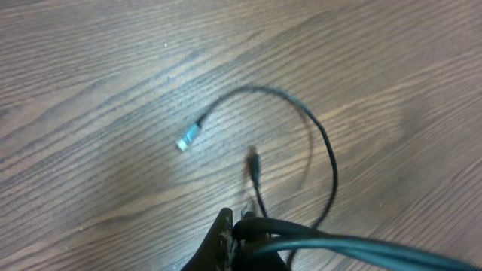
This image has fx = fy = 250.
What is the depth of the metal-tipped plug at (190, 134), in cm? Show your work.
Real size: about 3.1 cm
Endpoints: (178, 147), (199, 125)
Apparent size = sqrt((199 - 178)^2 + (147 - 125)^2) = 30 px
Distance from the camera = focal length * real size / apparent size = 250 * 3.1 / 30 = 25.8 cm
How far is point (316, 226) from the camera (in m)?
0.293
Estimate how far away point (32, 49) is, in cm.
21.7
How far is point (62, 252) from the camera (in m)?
0.217
